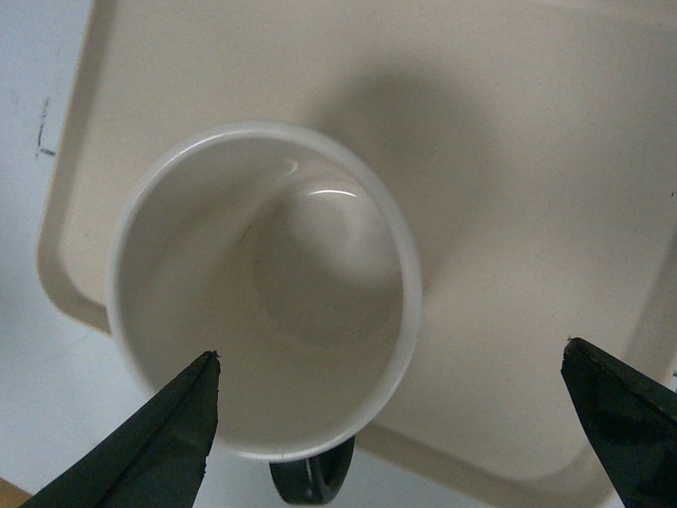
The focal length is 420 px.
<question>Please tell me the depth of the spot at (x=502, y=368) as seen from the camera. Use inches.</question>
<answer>About 7.4 inches</answer>
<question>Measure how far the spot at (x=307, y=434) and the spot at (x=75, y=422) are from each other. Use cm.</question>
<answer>About 19.8 centimeters</answer>
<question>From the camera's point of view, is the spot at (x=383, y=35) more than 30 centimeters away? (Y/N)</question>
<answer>N</answer>
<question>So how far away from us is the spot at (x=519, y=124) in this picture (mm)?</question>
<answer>About 183 millimeters</answer>
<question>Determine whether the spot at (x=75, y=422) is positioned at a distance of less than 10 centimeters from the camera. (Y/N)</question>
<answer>N</answer>
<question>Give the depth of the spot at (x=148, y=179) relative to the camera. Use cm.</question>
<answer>About 12.3 centimeters</answer>
